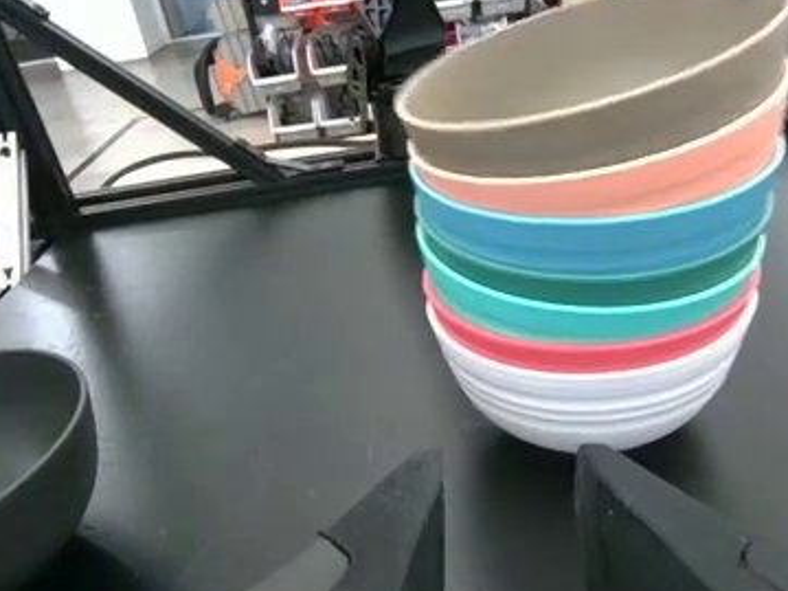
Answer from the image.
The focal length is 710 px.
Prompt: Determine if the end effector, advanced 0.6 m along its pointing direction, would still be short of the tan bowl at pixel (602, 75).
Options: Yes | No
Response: No

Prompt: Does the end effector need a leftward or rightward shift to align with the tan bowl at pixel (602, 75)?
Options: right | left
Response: right

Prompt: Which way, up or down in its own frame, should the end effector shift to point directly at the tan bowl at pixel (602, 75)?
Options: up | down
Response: up

